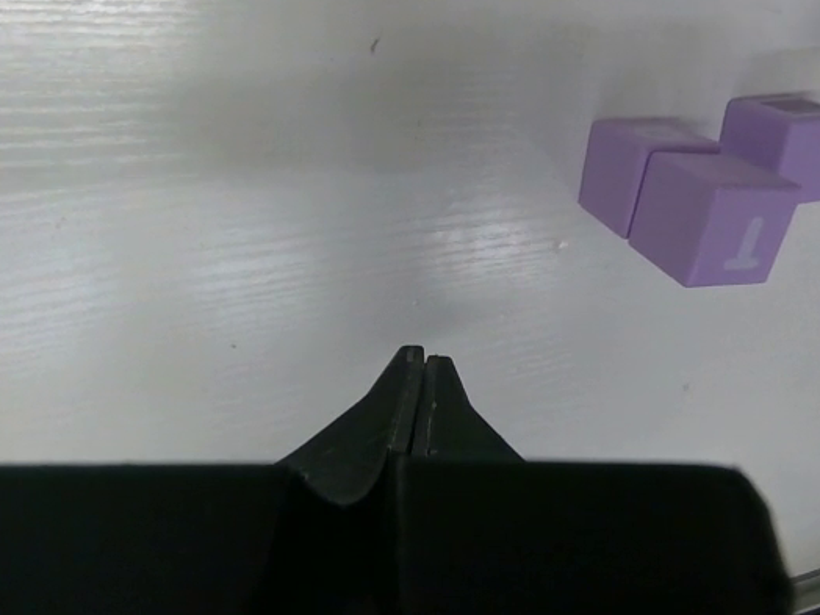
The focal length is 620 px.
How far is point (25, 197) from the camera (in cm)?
16.2
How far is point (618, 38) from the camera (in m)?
0.19
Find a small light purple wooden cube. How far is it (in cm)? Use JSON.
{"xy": [711, 222], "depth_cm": 15.8}
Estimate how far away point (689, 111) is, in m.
0.21
